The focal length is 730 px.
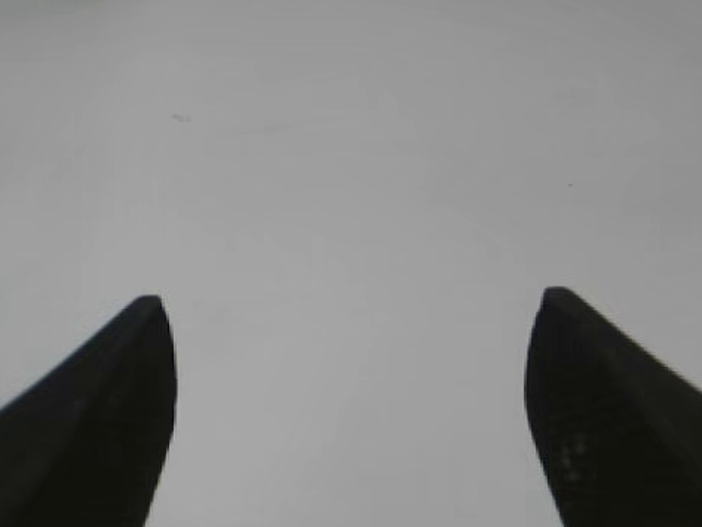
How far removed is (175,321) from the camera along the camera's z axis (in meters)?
0.386

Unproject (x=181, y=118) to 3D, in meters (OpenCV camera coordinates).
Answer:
(-0.109, -0.093, 0.463)

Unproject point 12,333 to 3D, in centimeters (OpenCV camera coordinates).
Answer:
(-17.4, 3.5, 38.5)

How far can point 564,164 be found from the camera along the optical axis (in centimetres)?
43.4

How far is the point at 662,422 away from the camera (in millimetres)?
83

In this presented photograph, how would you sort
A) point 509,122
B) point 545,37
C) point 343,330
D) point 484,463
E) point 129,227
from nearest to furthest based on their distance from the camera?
point 484,463 → point 343,330 → point 129,227 → point 509,122 → point 545,37

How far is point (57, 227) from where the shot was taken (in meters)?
0.420

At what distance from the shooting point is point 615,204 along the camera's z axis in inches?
16.42

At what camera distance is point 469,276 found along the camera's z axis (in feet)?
1.294

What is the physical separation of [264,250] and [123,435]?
31.2 cm

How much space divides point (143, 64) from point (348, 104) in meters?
0.145

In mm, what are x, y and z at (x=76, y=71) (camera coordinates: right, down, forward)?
(-185, -129, 488)

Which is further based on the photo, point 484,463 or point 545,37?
point 545,37

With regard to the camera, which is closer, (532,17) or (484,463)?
(484,463)

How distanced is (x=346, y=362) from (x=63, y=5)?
354mm

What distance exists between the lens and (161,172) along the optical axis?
439mm

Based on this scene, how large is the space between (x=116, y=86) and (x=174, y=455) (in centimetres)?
25.4

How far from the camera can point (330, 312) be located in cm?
38.6

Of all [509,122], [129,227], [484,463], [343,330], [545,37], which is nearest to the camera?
[484,463]

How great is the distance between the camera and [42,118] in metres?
0.466

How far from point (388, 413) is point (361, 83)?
0.738 ft

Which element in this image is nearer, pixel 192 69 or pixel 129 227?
pixel 129 227

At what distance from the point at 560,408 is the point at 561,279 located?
294mm
